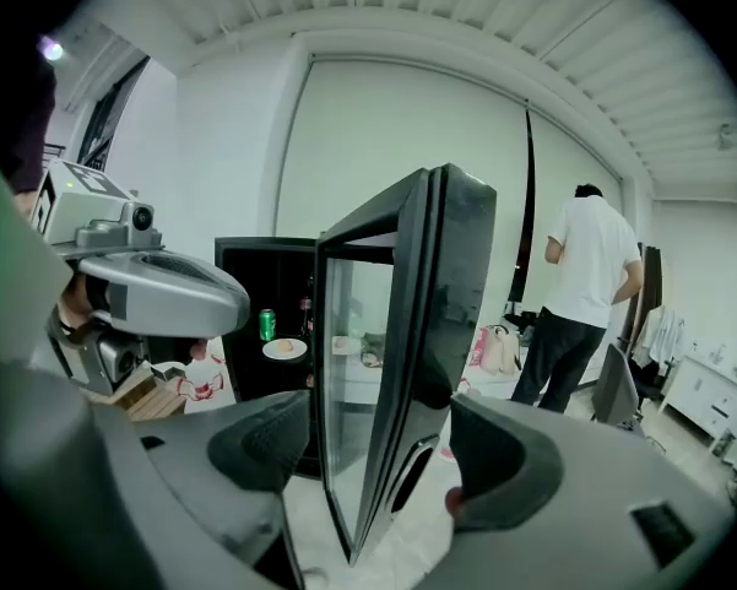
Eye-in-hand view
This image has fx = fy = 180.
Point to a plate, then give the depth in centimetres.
x=282, y=348, 63.1 cm
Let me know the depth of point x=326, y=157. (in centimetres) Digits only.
97.8
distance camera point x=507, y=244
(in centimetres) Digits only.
113.9
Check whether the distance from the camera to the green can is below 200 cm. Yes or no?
Yes
